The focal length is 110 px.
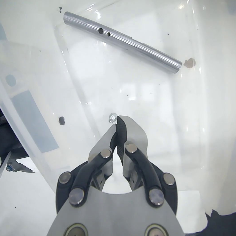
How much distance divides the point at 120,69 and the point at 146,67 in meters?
0.036

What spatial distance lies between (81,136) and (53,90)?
9.0cm

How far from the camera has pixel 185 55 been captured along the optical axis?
0.130 metres

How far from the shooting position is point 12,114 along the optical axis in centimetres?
20.3

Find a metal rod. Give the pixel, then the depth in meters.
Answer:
(122, 42), 0.127 meters

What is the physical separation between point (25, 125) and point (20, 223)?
1757 mm

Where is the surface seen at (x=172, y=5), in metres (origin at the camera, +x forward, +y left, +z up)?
(0.114, -0.064, 0.134)

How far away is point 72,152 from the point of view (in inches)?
8.25

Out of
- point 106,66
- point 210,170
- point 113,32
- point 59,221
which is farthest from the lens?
point 210,170

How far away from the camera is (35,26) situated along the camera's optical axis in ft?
0.470

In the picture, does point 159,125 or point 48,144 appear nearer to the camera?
point 159,125

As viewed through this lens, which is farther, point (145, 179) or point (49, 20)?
point (49, 20)

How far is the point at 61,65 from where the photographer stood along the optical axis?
0.516 ft

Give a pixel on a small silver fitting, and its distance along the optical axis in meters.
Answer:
[112, 117], 0.172 meters

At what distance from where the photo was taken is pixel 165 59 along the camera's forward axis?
0.410ft

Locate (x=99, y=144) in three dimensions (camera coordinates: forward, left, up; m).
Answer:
(0.095, 0.016, -0.024)

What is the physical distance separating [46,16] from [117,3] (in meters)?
0.101

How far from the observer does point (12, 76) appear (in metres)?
0.175

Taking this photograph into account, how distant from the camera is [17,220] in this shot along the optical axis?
3.592ft
